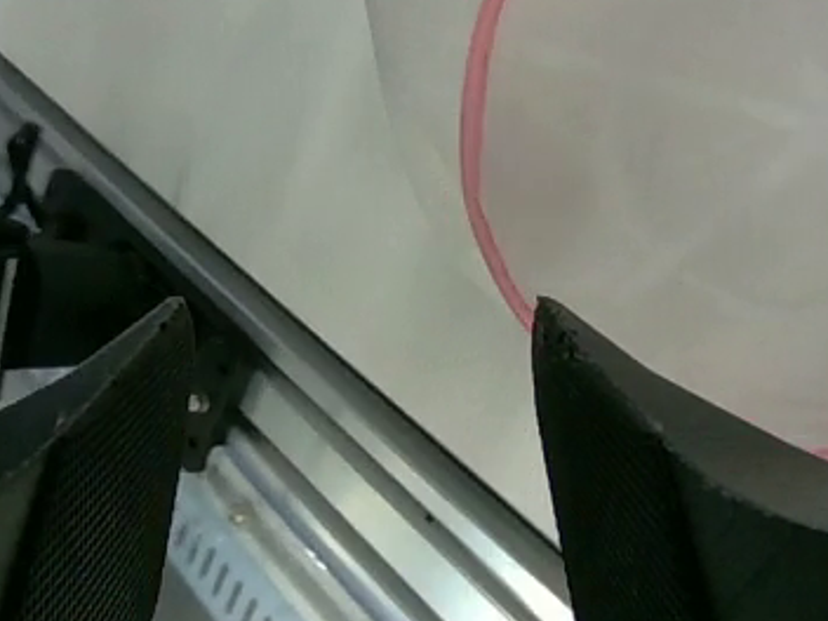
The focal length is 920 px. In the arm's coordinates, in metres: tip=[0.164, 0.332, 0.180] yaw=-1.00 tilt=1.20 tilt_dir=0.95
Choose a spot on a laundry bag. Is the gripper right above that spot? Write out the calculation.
Laundry bag: pixel (753, 74)
Spot straight below the gripper: (764, 335)
Offset right in the image ≈ 0.004 m
Offset up in the image ≈ 0.078 m
Image right, in the arm's axes = (cos(yaw), sin(yaw)) = (cos(-1.00), sin(-1.00)) = (0.540, -0.841)
Image up, in the arm's axes = (-sin(yaw), cos(yaw)) = (0.841, 0.540)
Move = offset right × image right + offset up × image up = 0.004 × (0.540, -0.841) + 0.078 × (0.841, 0.540) = (0.068, 0.039) m
New position = tip + move = (0.164, 0.332) + (0.068, 0.039) = (0.232, 0.371) m
Distance to move = √(0.068² + 0.039²) = 0.078 m
Lined up (within 0.02 m)? 0.078 ≥ 0.02, so no
